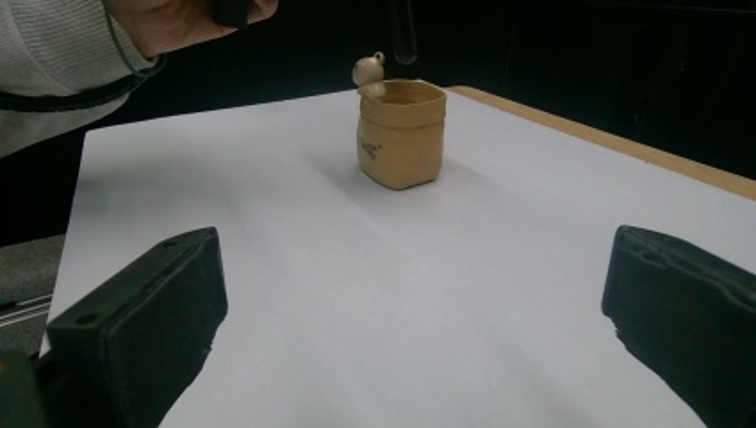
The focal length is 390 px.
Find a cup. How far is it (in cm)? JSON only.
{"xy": [402, 134], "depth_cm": 31.7}
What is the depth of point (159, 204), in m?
0.325
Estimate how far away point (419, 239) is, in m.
0.282
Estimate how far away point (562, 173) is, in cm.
37.4
